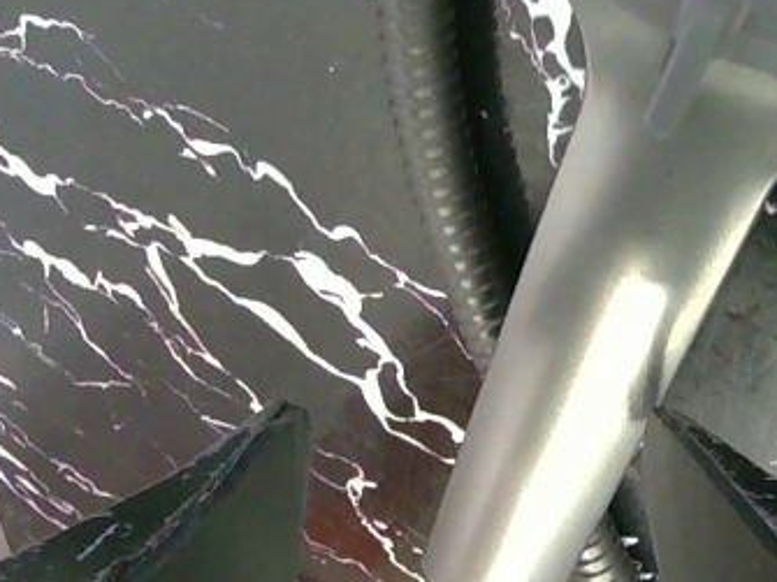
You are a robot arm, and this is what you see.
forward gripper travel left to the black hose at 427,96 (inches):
2.0
